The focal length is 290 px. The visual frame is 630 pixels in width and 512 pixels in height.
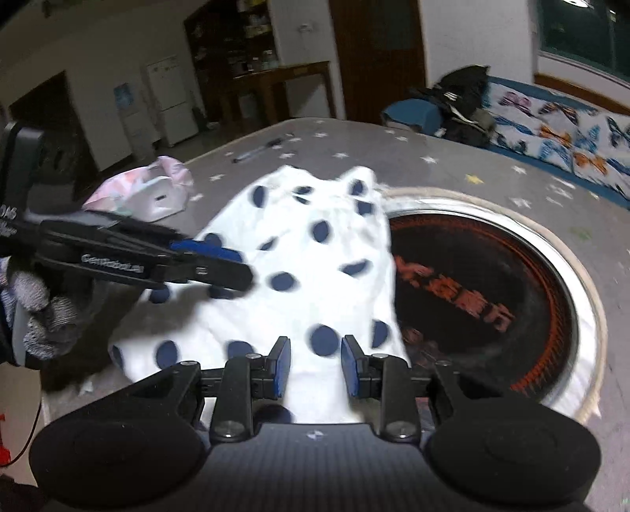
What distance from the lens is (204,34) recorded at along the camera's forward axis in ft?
9.785

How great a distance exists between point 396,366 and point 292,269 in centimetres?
13.2

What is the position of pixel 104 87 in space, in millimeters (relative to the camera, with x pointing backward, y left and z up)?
(-2683, 2984, 2617)

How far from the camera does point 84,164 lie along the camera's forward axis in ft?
9.984

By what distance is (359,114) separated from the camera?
2.337 metres

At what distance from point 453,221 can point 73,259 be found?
31.6 cm

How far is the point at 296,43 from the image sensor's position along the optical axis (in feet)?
7.155

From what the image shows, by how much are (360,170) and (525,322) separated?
190 mm

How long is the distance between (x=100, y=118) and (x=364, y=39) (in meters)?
3.641

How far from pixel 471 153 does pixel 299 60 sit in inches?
106.27

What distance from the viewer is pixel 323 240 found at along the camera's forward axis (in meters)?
0.227

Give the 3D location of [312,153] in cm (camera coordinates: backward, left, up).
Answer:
(-45.7, 0.6, 19.6)

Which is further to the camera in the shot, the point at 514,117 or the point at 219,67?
the point at 219,67

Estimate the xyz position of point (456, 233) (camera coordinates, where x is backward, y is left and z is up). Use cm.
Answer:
(-26.0, -13.6, 3.8)

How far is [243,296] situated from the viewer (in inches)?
7.73

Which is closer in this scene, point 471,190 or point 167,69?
point 471,190

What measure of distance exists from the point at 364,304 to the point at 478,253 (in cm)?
13.0

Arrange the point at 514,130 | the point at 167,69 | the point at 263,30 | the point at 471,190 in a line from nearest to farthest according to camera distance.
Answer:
the point at 471,190 < the point at 514,130 < the point at 263,30 < the point at 167,69

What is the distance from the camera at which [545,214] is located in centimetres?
26.1

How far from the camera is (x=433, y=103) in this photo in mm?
1217

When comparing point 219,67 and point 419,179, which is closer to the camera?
point 419,179

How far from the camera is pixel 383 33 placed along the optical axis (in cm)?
171.0

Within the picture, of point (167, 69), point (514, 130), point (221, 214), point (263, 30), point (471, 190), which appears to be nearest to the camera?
point (221, 214)
